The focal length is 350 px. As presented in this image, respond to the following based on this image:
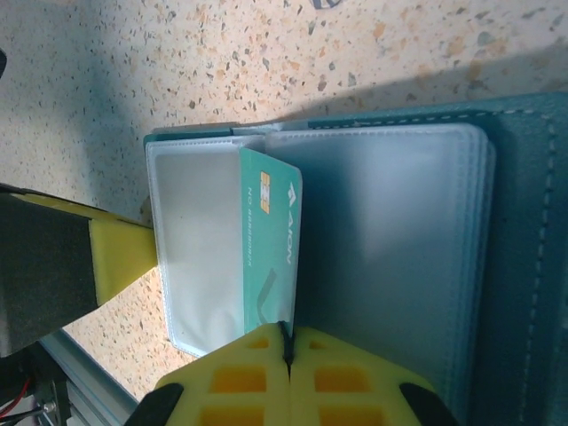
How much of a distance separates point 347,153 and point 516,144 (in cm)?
3.6

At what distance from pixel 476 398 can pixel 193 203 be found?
0.107 metres

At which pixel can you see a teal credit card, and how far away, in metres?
(266, 240), 0.099 metres

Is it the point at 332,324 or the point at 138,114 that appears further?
the point at 138,114

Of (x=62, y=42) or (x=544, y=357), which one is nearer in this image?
(x=544, y=357)

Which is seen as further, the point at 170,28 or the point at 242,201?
the point at 170,28

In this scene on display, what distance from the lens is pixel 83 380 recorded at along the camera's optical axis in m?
0.305

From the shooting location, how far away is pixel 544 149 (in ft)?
0.218

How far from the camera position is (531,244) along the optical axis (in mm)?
69

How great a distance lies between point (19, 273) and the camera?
0.125 meters

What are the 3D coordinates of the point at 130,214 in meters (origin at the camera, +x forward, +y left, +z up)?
(0.191, 0.085, 0.001)

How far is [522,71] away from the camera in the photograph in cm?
7.3

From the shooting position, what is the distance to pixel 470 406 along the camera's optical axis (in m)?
0.083

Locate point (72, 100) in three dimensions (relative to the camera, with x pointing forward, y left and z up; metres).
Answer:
(0.213, 0.132, 0.072)

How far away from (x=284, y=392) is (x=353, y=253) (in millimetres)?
40

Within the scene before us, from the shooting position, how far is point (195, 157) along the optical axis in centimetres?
12.9

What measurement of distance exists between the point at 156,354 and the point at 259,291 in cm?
13.1

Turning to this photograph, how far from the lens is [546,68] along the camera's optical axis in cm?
7.0
